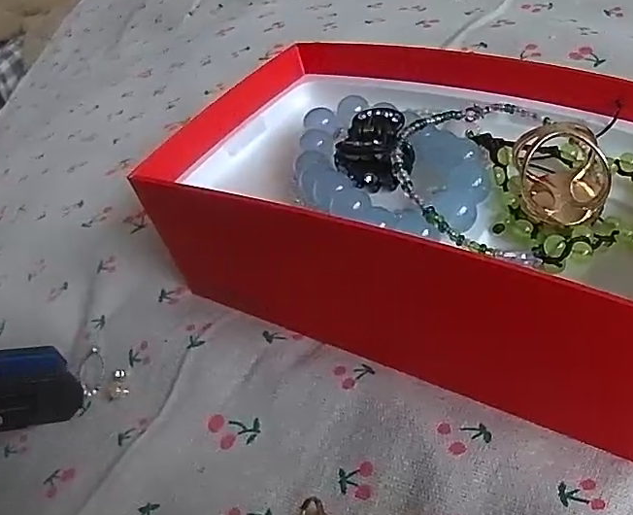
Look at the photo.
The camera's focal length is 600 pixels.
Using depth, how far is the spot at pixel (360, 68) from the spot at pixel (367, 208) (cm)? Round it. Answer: Roughly 9 centimeters
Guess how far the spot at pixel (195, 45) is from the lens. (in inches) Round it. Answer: Roughly 17 inches
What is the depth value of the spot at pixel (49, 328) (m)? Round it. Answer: Roughly 0.24 meters
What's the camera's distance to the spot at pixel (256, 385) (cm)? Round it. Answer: Roughly 18 centimeters
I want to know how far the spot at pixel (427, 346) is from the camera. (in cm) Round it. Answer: Roughly 15 centimeters
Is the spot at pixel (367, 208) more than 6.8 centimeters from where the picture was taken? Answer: Yes
